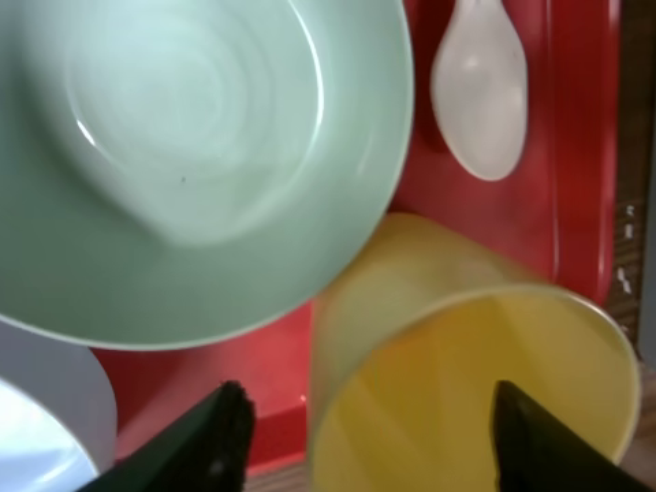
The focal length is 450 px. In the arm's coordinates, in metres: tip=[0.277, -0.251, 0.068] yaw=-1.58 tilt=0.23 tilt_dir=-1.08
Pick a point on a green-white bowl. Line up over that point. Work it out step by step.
Green-white bowl: pixel (53, 254)
Going straight down, the gripper lands at: (331, 272)
Offset right in the image: about -0.075 m
Offset up in the image: about 0.023 m
Image right, in the arm's axes = (cos(yaw), sin(yaw)) = (cos(-1.58), sin(-1.58)) = (-0.009, -1.000)
Image up, in the arm's axes = (-sin(yaw), cos(yaw)) = (1.000, -0.009)
Move = offset right * image right + offset up * image up = -0.075 * (-0.009, -1.000) + 0.023 * (1.000, -0.009) = (0.024, 0.075) m
New position = tip + move = (0.277, -0.251) + (0.024, 0.075) = (0.301, -0.176) m
Length of the move = sqrt(0.024^2 + 0.075^2) = 0.079 m
Lined up to begin with (within 0.02 m)? 0.079 >= 0.02, so no
